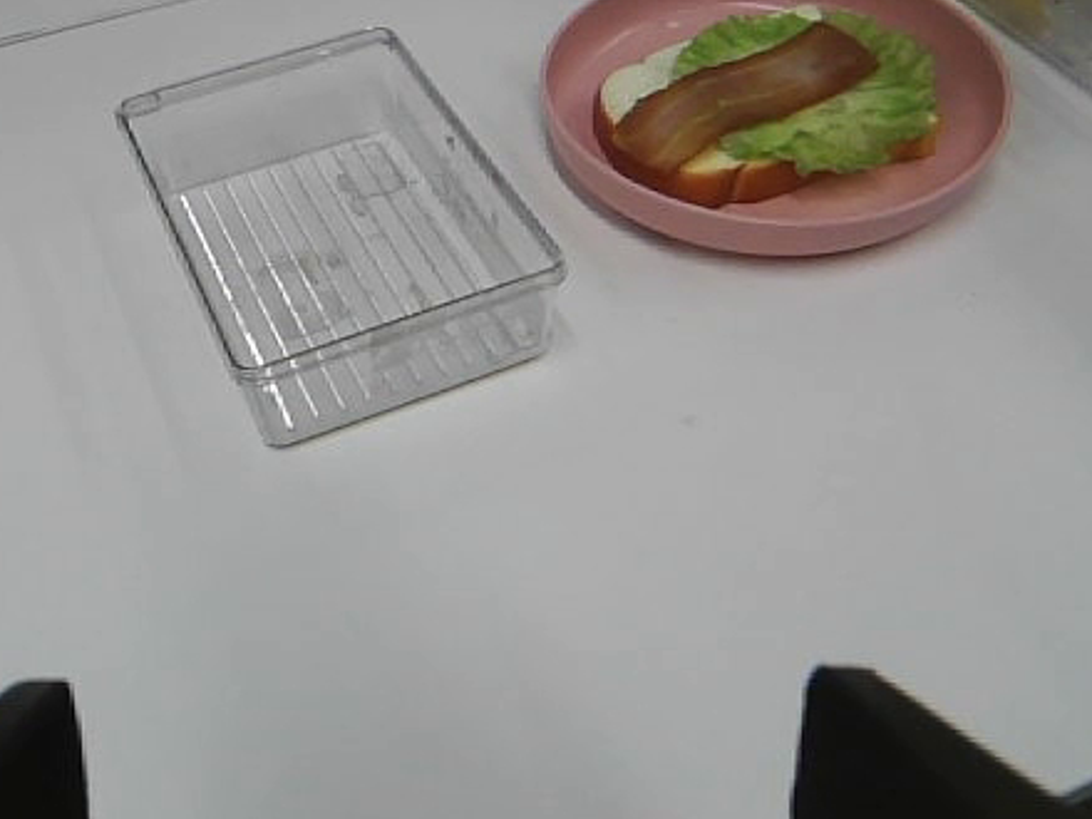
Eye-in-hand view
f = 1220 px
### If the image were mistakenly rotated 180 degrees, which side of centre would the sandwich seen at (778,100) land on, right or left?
left

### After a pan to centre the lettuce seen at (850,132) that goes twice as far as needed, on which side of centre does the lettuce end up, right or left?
left

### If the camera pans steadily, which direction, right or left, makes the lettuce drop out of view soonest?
left

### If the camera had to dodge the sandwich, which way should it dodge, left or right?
left

